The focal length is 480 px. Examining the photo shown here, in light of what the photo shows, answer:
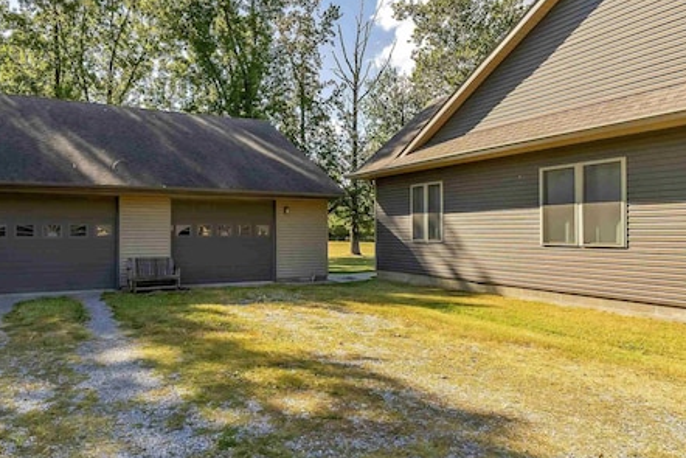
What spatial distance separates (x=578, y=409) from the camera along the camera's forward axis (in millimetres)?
4136

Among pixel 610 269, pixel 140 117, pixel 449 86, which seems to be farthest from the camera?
pixel 449 86

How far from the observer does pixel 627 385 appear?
478cm

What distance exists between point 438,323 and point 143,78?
2083cm

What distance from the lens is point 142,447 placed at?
10.6 ft

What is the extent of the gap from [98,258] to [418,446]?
9.38 m

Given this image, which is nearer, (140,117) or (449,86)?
(140,117)

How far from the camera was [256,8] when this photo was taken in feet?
73.5

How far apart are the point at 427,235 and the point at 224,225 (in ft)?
16.8

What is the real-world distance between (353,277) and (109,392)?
34.5 feet

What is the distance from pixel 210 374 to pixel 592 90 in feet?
27.7

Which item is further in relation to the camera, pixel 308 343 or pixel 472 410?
pixel 308 343

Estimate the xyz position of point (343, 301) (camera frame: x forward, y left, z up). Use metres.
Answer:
(9.69, 0.01, -1.42)

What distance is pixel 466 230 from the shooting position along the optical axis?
1121 centimetres

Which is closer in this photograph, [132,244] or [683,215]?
[683,215]

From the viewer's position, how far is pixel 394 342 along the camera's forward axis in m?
6.37

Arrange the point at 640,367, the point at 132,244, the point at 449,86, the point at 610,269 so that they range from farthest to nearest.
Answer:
the point at 449,86 → the point at 132,244 → the point at 610,269 → the point at 640,367

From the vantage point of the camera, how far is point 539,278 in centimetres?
976

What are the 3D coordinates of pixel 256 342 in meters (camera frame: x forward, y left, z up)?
(6.22, 1.12, -1.44)

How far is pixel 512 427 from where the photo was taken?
12.3ft

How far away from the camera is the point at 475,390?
4.57 m

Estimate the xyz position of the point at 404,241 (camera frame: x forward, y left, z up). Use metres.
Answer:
(12.96, -1.58, -0.30)

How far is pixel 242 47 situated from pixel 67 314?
1776 centimetres
